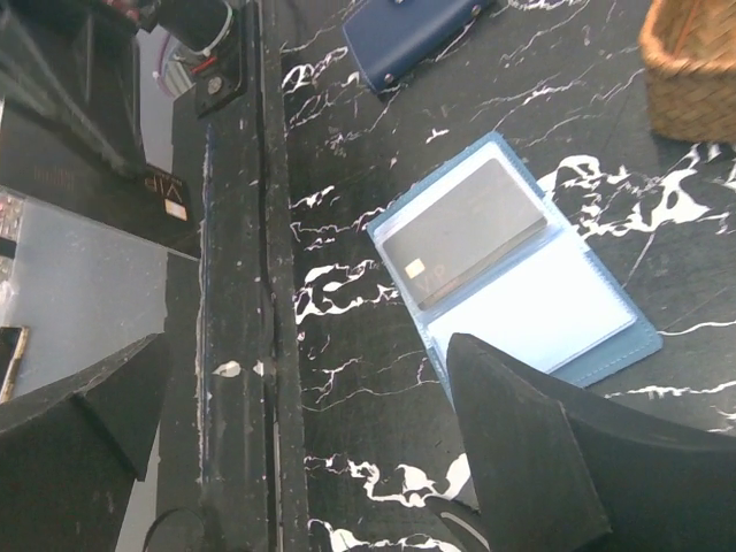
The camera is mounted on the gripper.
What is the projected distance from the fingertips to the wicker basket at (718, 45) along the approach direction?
16.4 cm
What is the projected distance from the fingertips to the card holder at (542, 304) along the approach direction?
7.1 cm
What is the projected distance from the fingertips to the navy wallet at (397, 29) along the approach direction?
29.3 cm
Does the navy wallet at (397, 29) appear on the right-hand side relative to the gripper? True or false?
True
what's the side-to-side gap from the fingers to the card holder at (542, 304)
Right 12.5 cm
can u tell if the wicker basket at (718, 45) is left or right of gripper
Right
